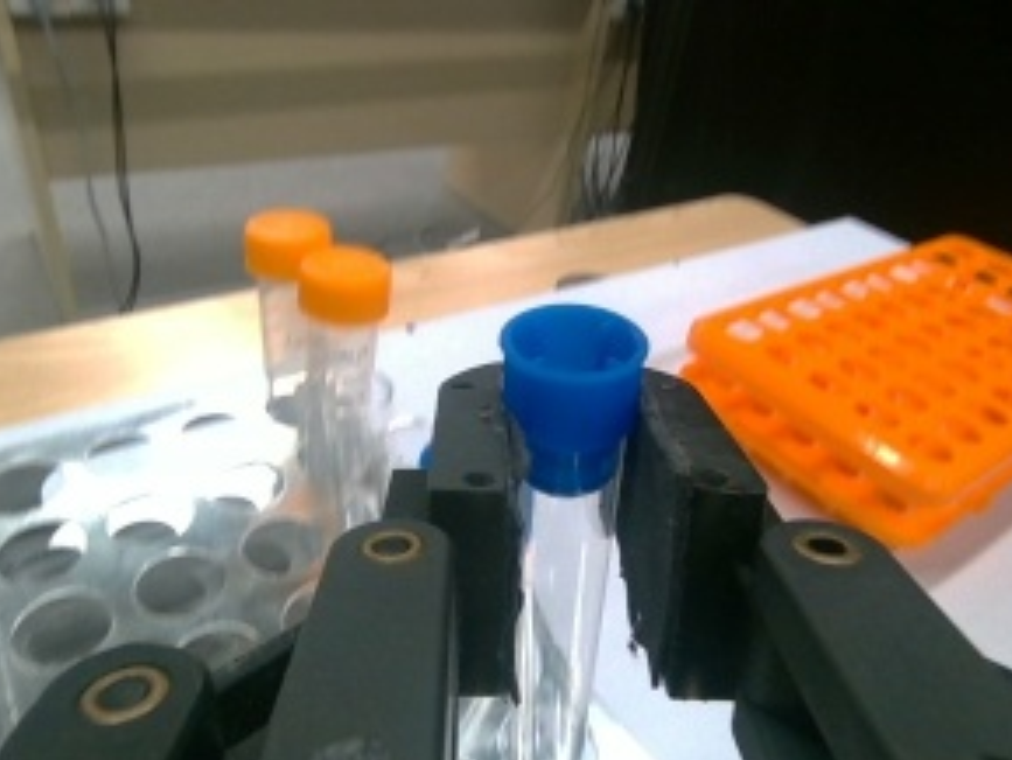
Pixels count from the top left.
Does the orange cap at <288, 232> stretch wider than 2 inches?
no
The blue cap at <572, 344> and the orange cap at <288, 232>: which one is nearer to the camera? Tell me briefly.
Going with the blue cap.
